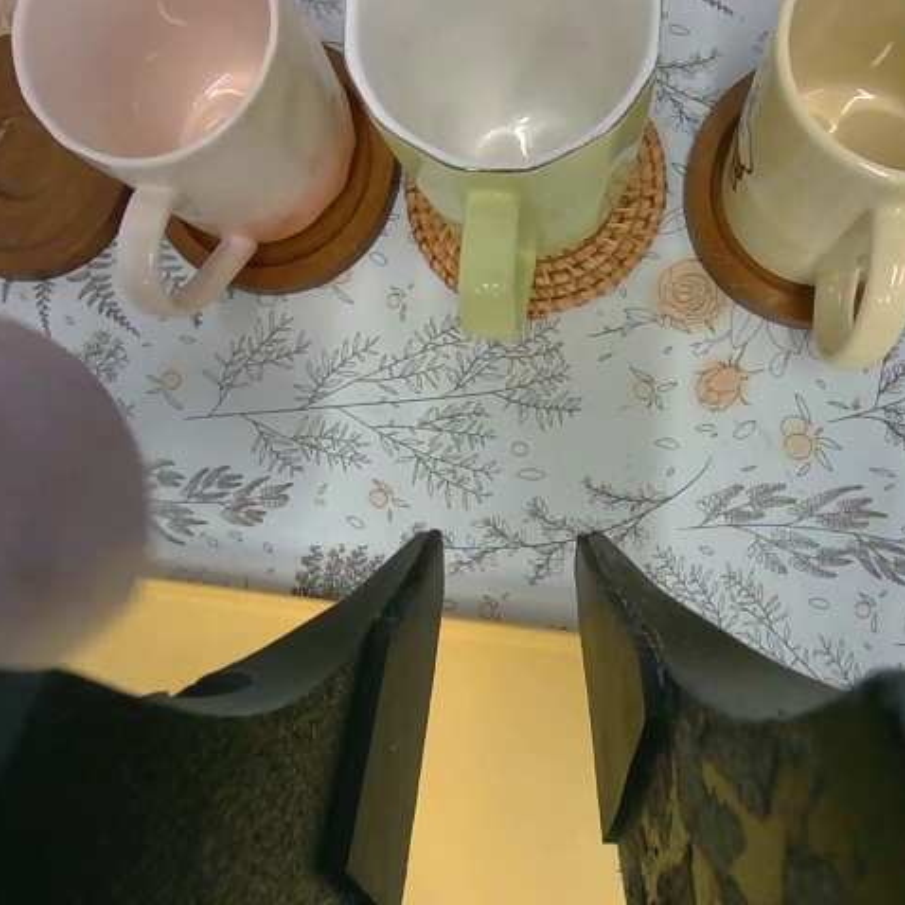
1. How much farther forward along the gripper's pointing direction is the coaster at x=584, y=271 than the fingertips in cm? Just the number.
16.7
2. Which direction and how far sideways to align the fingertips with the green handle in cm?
left 0.3
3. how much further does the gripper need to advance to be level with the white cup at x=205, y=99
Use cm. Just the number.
23.2
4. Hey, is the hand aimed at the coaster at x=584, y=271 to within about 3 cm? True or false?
false
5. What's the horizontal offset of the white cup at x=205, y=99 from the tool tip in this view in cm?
left 12.9
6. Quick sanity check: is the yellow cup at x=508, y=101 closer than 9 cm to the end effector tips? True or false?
false
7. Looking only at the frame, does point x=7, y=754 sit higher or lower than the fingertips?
lower
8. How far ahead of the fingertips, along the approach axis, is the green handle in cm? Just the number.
9.2
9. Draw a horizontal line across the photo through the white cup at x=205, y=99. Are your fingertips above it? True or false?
false
